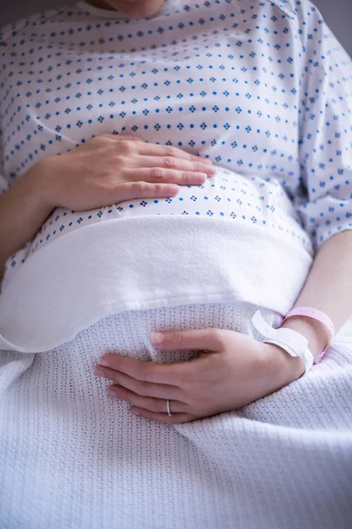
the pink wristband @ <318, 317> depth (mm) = 788
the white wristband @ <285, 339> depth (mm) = 756
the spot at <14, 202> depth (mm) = 855
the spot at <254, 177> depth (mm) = 895
